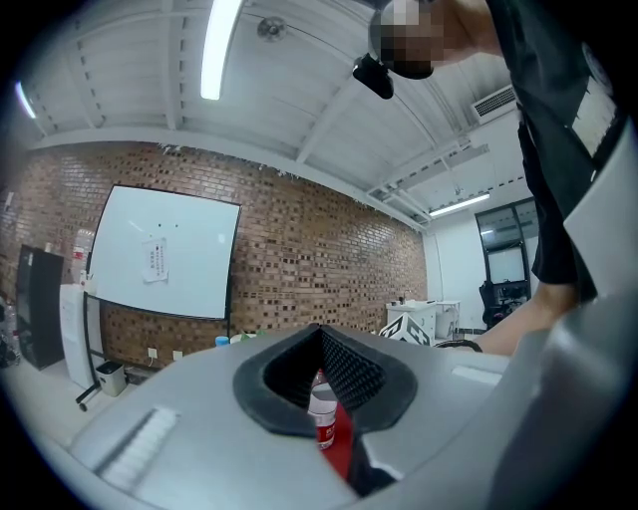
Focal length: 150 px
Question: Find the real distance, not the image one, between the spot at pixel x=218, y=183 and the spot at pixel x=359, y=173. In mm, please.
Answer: 2117

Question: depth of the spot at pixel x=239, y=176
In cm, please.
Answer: 147.7

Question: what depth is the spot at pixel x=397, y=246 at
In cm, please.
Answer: 276.7

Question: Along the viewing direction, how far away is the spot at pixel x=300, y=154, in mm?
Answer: 1837

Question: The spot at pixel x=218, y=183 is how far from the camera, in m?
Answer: 1.343

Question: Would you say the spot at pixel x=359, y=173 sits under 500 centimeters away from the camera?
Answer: Yes

